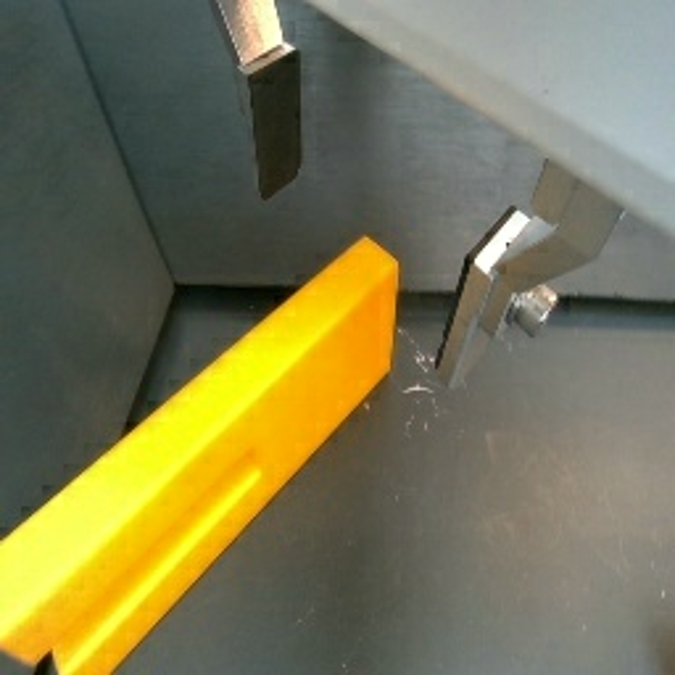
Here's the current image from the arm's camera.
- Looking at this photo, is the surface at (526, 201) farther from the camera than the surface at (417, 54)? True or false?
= True.
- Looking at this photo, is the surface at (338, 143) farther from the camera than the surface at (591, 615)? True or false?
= True.
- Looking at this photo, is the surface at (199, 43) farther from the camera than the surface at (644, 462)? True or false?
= True.
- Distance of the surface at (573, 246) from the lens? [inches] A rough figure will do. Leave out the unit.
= 4
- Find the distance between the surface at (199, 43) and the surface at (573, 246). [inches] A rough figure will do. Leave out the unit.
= 8
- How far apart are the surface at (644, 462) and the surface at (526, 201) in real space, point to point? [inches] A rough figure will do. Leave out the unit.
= 4
